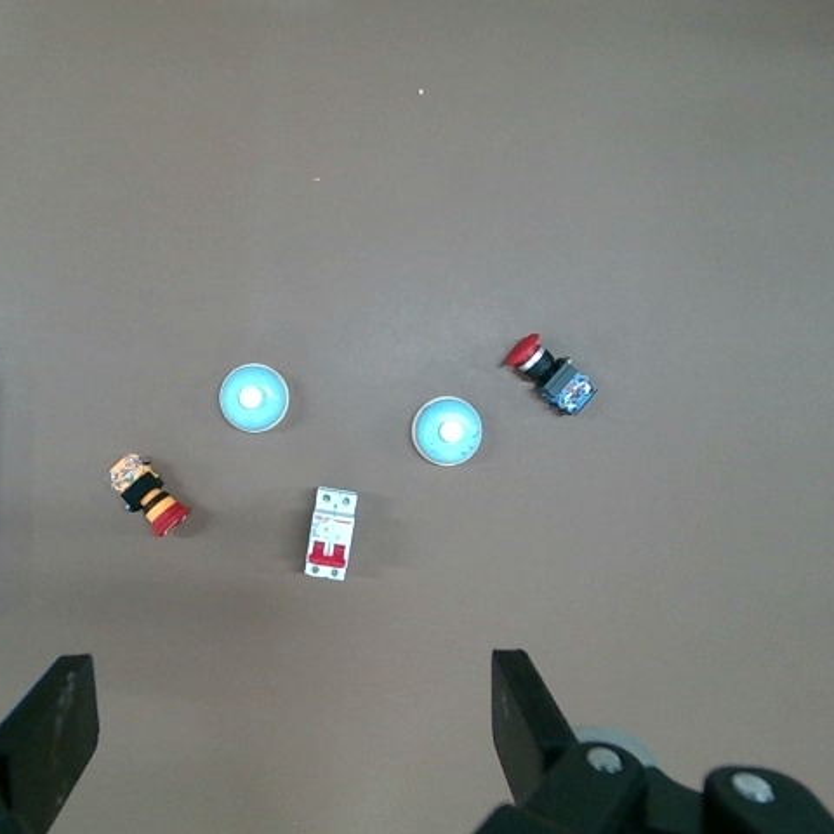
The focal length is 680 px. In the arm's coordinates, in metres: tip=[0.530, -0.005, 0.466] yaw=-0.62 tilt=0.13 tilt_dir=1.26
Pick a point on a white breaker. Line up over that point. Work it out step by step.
White breaker: at (336, 504)
Spot straight below the gripper: (342, 486)
Error right in the picture ≈ -0.004 m
Error up in the picture ≈ -0.012 m
Picture right, in the arm's axes = (cos(yaw), sin(yaw)) = (cos(-0.62), sin(-0.62)) = (0.814, -0.581)
Picture up, in the arm's axes = (-sin(yaw), cos(yaw)) = (0.581, 0.814)
Move = error right × picture right + error up × picture up = -0.004 × (0.814, -0.581) + (-0.012) × (0.581, 0.814) = (-0.010, -0.007) m
Target = tip + move = (0.530, -0.005) + (-0.010, -0.007) = (0.520, -0.012) m
Length of the move = √((-0.010)² + (-0.007)²) = 0.012 m
Lined up before the move (within 0.02 m)? 0.012 < 0.02, so yes
